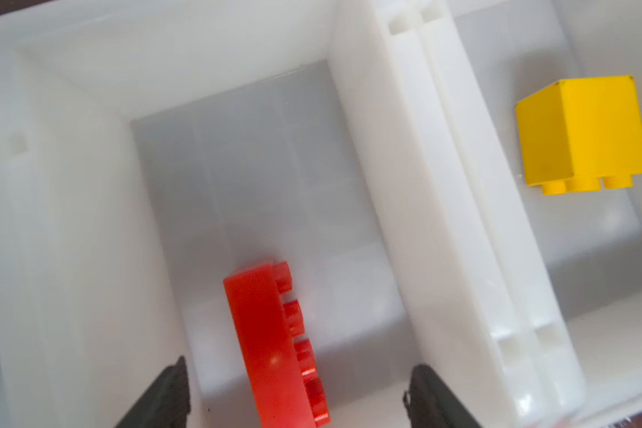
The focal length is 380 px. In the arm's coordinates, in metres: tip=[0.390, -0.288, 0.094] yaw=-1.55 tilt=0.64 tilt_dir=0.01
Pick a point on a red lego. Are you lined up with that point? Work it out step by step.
Red lego: pixel (279, 359)
Where the gripper would land, going straight down: (293, 340)
Gap right in the image: about -0.005 m
Gap up in the image: about -0.007 m
Image right, in the arm's axes = (cos(yaw), sin(yaw)) = (cos(-1.55), sin(-1.55)) = (0.021, -1.000)
Image up, in the arm's axes = (-sin(yaw), cos(yaw)) = (1.000, 0.021)
Move = gap right * image right + gap up * image up = -0.005 * (0.021, -1.000) + (-0.007) * (1.000, 0.021) = (-0.007, 0.005) m
Target = tip + move = (0.390, -0.288) + (-0.007, 0.005) = (0.383, -0.283) m
Distance to move = sqrt((-0.007)^2 + 0.005^2) = 0.009 m
Lined up (within 0.02 m)? 0.009 < 0.02, so yes
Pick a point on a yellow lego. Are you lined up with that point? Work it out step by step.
Yellow lego: pixel (578, 120)
Where the gripper would land, going straight down: (293, 340)
Gap right in the image: about 0.116 m
Gap up in the image: about 0.079 m
Image right, in the arm's axes = (cos(yaw), sin(yaw)) = (cos(-1.55), sin(-1.55)) = (0.021, -1.000)
Image up, in the arm's axes = (-sin(yaw), cos(yaw)) = (1.000, 0.021)
Move = gap right * image right + gap up * image up = 0.116 * (0.021, -1.000) + 0.079 * (1.000, 0.021) = (0.081, -0.114) m
Target = tip + move = (0.390, -0.288) + (0.081, -0.114) = (0.471, -0.402) m
Distance to move = sqrt(0.081^2 + (-0.114)^2) = 0.140 m
Lined up (within 0.02 m)? 0.140 >= 0.02, so no
